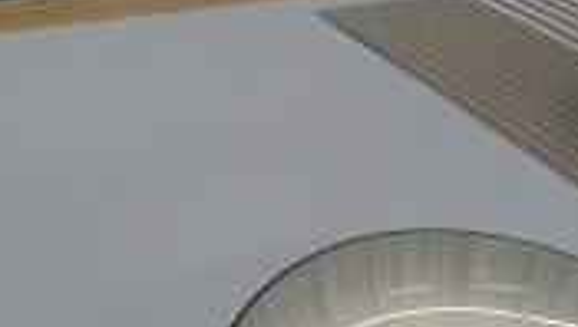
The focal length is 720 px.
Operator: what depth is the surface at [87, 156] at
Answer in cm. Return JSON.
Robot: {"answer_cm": 32.7}
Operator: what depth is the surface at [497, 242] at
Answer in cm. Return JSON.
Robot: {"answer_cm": 25.2}
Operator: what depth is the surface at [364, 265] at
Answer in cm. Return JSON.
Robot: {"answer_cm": 23.8}
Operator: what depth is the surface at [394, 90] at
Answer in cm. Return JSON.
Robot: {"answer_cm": 43.1}
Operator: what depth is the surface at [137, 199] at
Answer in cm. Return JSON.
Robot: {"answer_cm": 30.6}
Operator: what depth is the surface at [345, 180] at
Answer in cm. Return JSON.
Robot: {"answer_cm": 34.4}
